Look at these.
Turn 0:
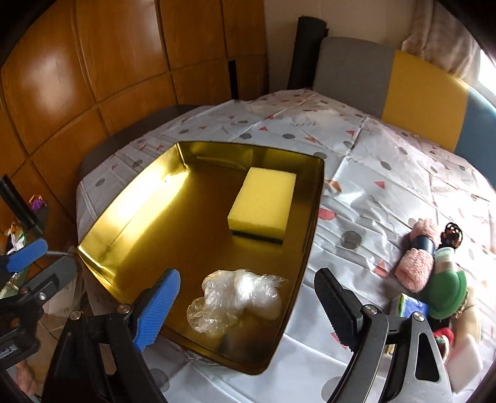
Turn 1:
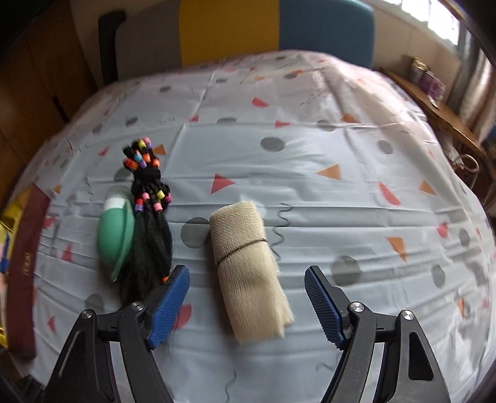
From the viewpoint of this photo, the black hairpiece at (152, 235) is 5.4 in away.
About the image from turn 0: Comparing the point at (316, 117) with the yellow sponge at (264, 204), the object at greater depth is the point at (316, 117).
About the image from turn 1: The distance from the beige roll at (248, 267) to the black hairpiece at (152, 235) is 3.1 in.
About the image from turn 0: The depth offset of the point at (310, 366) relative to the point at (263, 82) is -39.2 in.
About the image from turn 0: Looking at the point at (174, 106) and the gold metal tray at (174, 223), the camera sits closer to the gold metal tray at (174, 223).
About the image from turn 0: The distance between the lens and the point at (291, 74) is 33.4 in.
